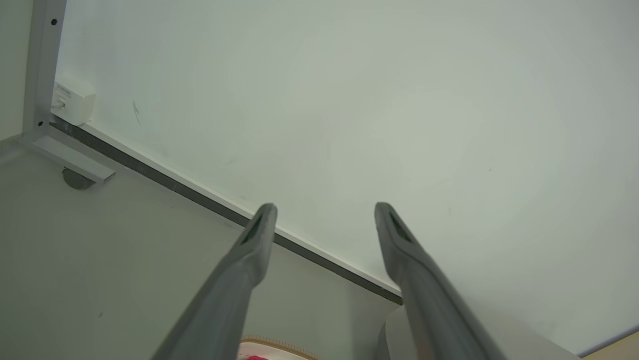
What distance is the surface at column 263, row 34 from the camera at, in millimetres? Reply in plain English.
The distance from the camera to the surface at column 263, row 34 is 529mm.

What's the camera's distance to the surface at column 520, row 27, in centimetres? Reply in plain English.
In camera coordinates, the surface at column 520, row 27 has a depth of 50.8cm.

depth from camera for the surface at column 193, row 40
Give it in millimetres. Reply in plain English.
The distance from the camera to the surface at column 193, row 40 is 535mm.

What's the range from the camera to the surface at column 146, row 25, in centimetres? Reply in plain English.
The distance from the camera to the surface at column 146, row 25 is 51.9cm.

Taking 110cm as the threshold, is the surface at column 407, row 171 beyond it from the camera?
no

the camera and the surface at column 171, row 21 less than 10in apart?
no

